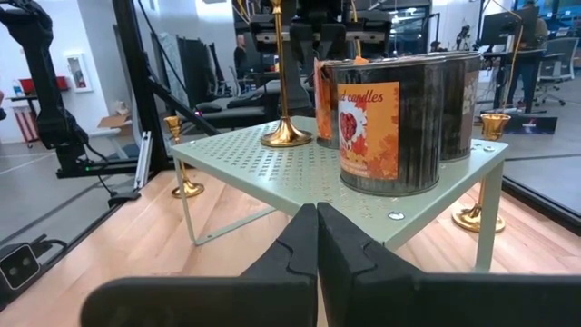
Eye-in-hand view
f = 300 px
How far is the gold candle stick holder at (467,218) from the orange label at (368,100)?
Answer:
roughly 367mm
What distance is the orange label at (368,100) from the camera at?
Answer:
roughly 170mm
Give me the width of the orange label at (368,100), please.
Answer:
roughly 38mm
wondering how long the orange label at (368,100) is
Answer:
roughly 58mm
